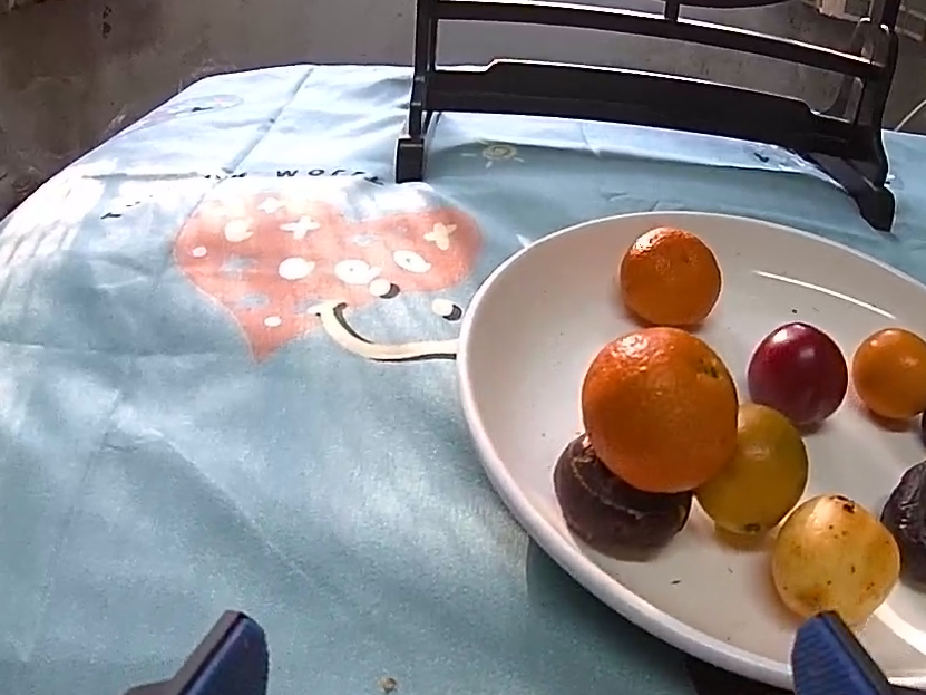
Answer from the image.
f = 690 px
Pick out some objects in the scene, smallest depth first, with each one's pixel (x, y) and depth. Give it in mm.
orange fruit: [659, 405], 173 mm
yellow fruit: [831, 553], 173 mm
yellow fruit: [766, 474], 196 mm
orange fruit: [669, 277], 281 mm

